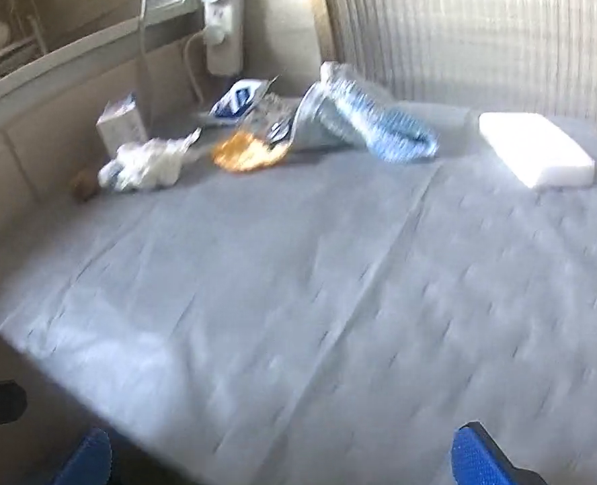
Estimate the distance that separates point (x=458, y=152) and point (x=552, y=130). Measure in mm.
87 millimetres
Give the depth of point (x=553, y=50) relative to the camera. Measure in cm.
36.5 centimetres
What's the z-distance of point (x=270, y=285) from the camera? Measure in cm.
21.9 centimetres
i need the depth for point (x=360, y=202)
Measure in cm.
27.0 centimetres
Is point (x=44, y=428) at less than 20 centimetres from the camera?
no
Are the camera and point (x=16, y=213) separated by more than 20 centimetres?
yes
